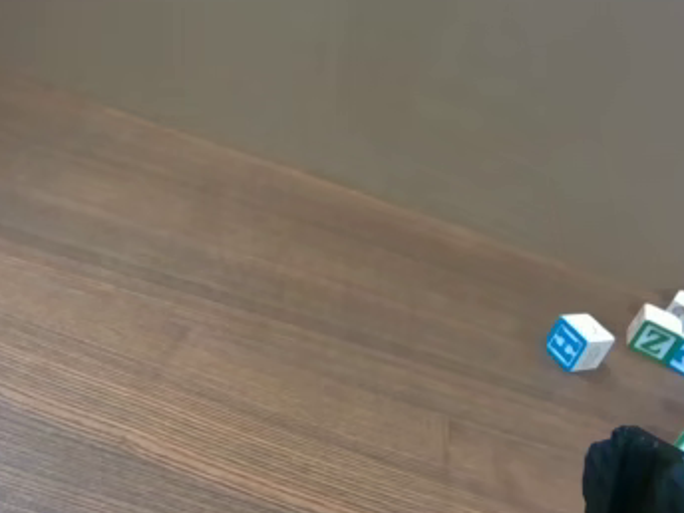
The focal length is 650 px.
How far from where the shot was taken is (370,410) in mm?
379

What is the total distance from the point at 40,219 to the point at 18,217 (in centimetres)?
1.4

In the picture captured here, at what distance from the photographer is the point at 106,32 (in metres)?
0.592

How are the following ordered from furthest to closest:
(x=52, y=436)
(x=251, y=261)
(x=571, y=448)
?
1. (x=251, y=261)
2. (x=571, y=448)
3. (x=52, y=436)

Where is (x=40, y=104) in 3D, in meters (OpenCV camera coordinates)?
(-0.283, -0.142, 0.580)

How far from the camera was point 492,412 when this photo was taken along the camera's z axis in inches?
16.29

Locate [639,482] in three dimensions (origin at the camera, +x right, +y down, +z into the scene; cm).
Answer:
(4.0, 3.0, 9.1)

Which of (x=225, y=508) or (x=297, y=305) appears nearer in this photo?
(x=225, y=508)

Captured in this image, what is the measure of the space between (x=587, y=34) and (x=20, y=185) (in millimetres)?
471

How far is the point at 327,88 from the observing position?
596 millimetres

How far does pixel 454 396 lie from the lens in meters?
0.415

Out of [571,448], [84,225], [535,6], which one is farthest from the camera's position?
[535,6]

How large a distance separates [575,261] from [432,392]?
0.307 metres

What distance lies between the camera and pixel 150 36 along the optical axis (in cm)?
59.0

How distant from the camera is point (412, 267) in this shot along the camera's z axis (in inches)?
21.32

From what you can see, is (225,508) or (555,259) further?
(555,259)

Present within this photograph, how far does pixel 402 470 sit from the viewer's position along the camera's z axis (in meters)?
0.348

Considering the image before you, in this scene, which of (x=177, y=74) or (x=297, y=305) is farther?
(x=177, y=74)

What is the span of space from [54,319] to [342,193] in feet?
1.068

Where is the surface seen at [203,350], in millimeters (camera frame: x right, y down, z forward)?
(-81, 55, 375)

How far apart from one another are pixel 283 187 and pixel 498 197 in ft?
0.678

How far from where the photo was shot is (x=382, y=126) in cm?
60.9

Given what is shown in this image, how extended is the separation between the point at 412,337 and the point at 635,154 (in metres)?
0.295
